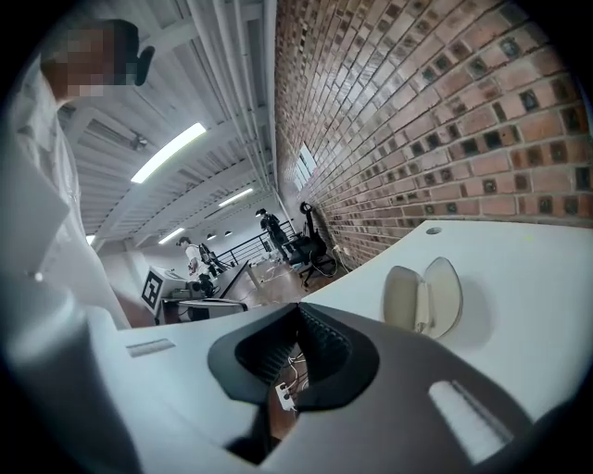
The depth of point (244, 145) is 217.3 cm.
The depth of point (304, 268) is 237.9 cm.
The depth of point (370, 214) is 87.4 cm.
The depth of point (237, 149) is 264.7 cm.
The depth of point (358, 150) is 67.3 cm.
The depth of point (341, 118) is 63.1 cm.
